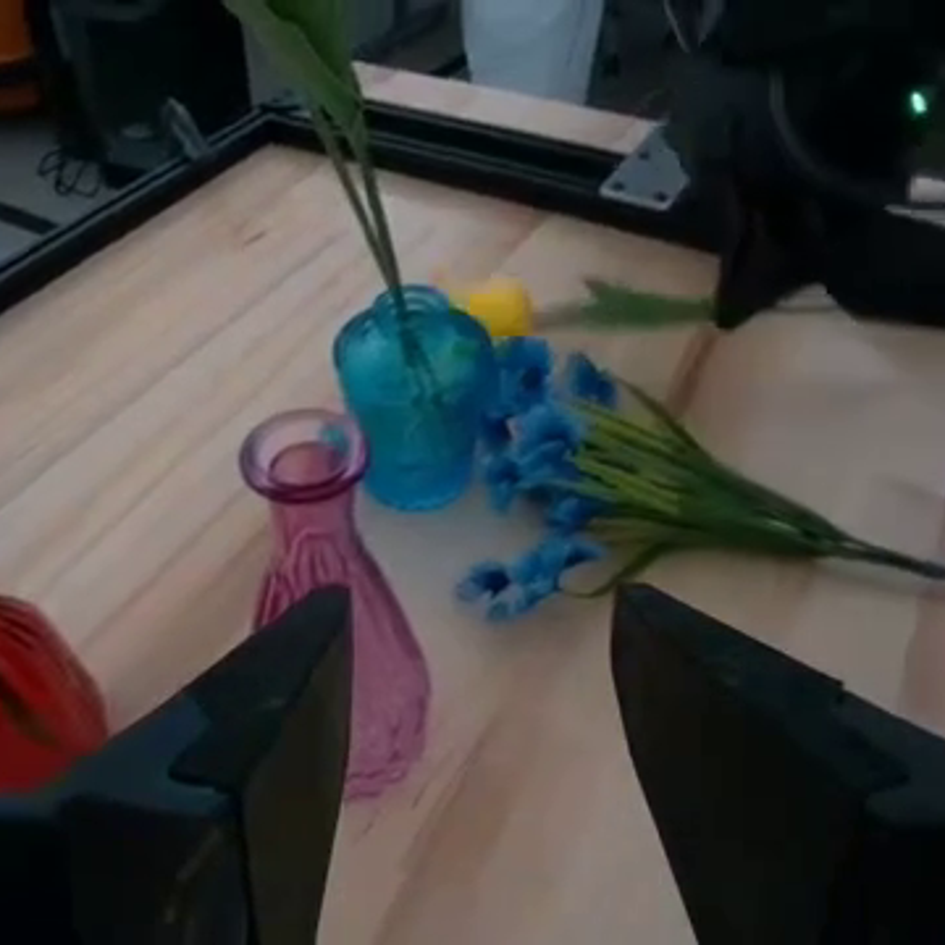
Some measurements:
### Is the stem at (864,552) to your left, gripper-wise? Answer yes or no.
No.

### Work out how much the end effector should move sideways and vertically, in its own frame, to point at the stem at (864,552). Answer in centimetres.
19.2cm right, 10.4cm down.

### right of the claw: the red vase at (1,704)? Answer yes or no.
No.

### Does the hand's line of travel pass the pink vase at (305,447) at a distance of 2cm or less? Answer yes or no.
No.

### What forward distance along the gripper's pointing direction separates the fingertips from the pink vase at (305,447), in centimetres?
About 12.1cm.

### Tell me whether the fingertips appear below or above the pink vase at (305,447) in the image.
Below.

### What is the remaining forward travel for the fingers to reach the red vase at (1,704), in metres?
About 0.125m.

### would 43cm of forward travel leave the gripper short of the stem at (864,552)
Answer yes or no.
No.

